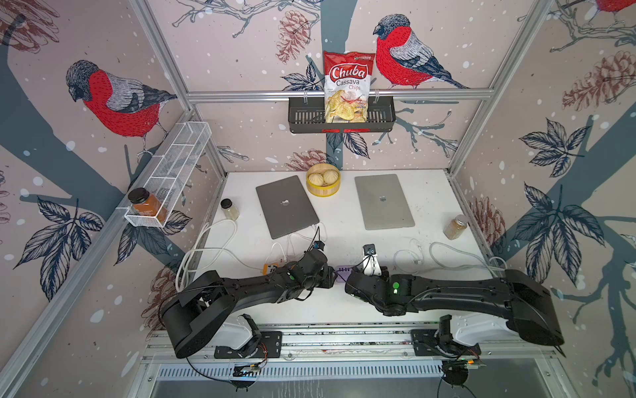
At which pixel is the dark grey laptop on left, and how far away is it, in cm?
(287, 209), 108.0 cm
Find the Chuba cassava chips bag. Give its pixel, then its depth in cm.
(347, 75), 86.5 cm
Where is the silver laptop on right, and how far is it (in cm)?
(383, 202), 109.1 cm
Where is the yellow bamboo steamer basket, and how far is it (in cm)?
(323, 179), 113.1 cm
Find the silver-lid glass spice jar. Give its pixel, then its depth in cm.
(455, 227), 92.7 cm
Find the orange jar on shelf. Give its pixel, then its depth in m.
(155, 201), 0.647 m
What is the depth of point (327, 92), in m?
0.892
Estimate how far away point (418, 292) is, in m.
0.527
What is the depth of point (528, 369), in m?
0.716
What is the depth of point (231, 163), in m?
1.235
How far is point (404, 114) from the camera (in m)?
1.059
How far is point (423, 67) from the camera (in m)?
0.908
